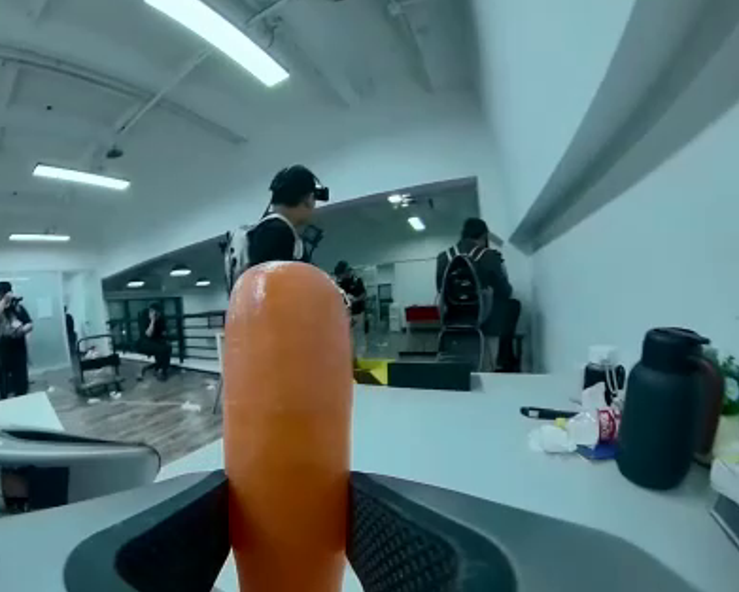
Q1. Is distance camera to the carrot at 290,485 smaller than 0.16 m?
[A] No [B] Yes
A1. B

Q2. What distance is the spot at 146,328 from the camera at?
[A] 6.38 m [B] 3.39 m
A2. B

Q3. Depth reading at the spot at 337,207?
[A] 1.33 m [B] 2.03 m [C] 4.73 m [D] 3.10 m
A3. D

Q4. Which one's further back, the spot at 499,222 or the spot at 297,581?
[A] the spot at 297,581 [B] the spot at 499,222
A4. B

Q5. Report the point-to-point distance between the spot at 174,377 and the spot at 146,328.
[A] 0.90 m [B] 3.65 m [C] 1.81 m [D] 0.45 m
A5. A

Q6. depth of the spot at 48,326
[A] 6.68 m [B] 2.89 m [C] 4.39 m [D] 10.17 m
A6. B

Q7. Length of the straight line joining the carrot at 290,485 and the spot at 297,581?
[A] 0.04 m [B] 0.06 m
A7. A

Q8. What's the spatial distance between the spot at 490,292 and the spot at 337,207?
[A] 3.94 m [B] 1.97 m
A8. B

